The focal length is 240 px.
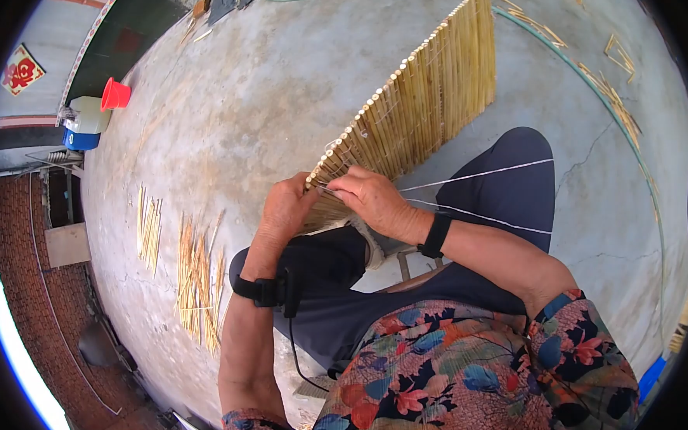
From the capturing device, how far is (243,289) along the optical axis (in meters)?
0.272

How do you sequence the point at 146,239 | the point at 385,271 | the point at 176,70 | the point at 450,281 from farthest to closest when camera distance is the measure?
1. the point at 146,239
2. the point at 176,70
3. the point at 385,271
4. the point at 450,281

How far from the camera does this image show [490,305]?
11.58 inches

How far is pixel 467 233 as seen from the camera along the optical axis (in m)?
0.262

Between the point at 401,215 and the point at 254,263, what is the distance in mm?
195

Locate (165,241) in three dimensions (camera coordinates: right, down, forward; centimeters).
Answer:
(-109.7, 17.1, 116.1)

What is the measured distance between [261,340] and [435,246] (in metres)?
0.248

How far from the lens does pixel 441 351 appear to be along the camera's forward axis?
0.225m

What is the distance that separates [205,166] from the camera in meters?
0.932

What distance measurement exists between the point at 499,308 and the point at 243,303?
361 millimetres

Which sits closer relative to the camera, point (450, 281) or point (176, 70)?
point (450, 281)

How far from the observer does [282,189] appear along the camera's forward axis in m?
0.313

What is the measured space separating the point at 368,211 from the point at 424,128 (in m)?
0.315

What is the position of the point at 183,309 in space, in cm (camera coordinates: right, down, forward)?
(-101.5, 61.1, 117.9)

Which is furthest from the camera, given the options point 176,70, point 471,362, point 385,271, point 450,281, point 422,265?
point 176,70

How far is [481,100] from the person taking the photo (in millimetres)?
541

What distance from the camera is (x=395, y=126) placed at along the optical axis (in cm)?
40.7

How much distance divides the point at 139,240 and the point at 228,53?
1478mm

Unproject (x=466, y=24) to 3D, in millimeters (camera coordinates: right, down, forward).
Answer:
(232, -355, 294)

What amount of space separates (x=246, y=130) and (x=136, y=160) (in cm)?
116.4

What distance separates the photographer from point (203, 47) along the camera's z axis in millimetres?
852

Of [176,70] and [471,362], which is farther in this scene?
[176,70]

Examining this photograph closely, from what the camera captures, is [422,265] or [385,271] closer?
[422,265]
